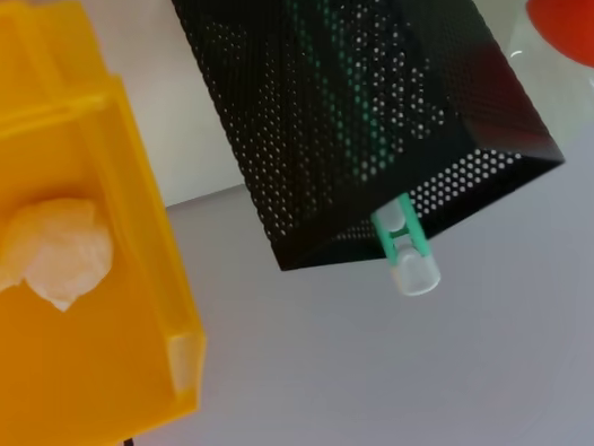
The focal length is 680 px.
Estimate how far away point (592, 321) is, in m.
0.469
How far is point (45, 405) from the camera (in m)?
0.319
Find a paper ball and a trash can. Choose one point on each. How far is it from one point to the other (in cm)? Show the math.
Paper ball: at (53, 251), depth: about 30.4 cm
Trash can: at (49, 356), depth: about 32.9 cm
Difference across the image: about 5.4 cm
Depth difference = 32.9 - 30.4 = 2.5 cm
Straight-line distance = sqrt(difference across the image^2 + depth difference^2) = sqrt(5.4^2 + 2.5^2) = 6.0 cm
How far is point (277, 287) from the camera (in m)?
0.434
